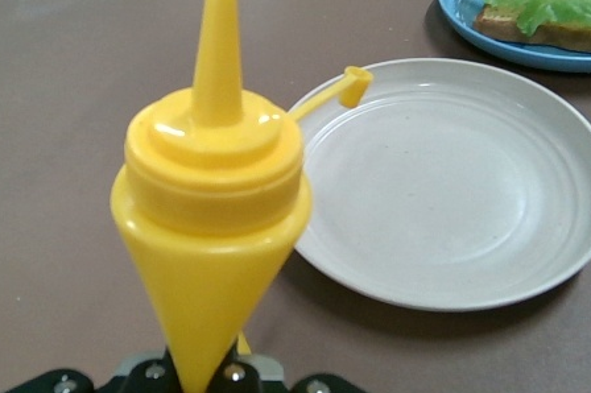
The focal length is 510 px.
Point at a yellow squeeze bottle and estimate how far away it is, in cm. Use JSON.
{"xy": [210, 201], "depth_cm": 9.9}
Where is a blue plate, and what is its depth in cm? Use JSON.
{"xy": [459, 8], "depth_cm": 43.0}
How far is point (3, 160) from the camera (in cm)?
42.4
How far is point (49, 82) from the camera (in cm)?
49.4
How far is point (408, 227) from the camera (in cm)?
30.3
